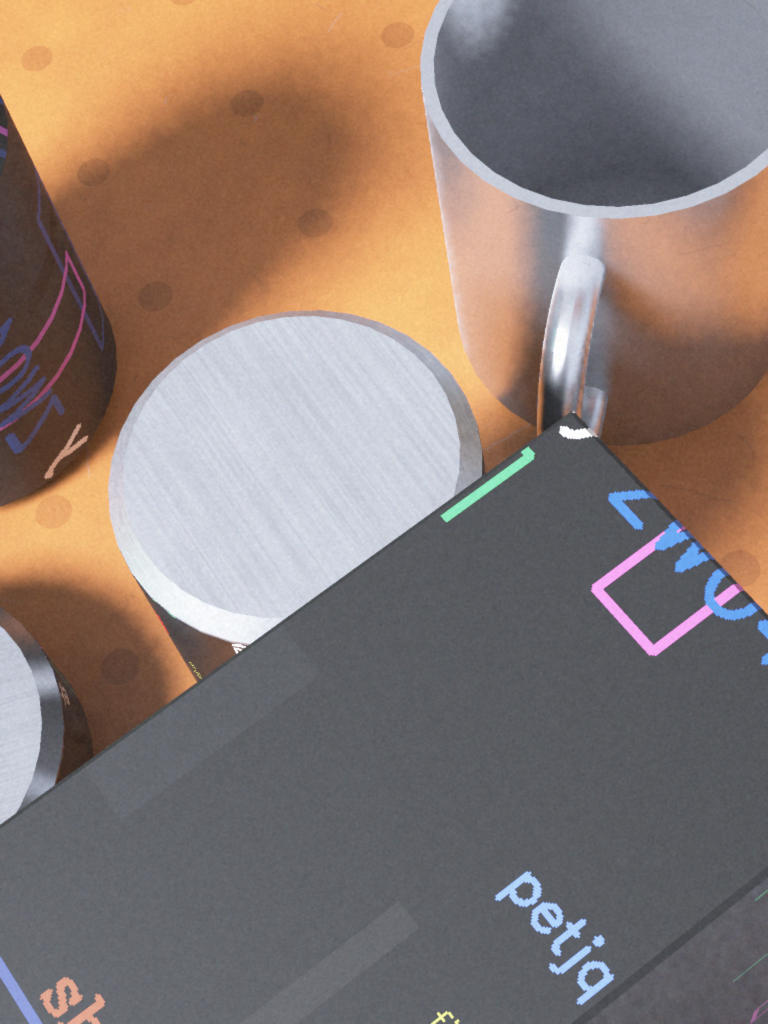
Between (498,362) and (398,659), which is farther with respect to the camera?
(498,362)

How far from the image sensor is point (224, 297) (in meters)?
0.493

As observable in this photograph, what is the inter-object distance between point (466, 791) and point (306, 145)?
0.348 meters

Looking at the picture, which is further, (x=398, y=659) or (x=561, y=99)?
(x=561, y=99)

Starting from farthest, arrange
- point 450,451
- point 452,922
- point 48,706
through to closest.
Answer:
point 48,706
point 450,451
point 452,922

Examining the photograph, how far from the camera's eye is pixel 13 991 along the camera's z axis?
19.2cm

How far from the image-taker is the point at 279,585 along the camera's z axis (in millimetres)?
330

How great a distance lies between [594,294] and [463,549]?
181 millimetres

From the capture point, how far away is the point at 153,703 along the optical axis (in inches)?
17.38

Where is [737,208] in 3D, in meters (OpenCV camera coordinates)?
(0.075, -0.065, 0.376)

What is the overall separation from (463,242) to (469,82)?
0.044m

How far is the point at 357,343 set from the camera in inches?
13.82

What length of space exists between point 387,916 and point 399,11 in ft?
1.289

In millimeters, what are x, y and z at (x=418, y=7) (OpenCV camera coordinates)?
(10, -152, 532)

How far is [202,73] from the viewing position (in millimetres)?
530

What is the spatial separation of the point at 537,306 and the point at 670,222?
0.047 meters

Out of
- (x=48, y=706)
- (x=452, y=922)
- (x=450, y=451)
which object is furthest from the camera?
(x=48, y=706)

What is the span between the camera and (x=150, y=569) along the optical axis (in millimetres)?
336

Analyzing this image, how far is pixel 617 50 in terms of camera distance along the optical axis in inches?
17.63

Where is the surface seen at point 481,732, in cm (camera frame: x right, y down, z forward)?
(1.1, 2.5, 19.9)

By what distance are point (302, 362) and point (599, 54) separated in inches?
5.87

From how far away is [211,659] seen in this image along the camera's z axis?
0.347 metres
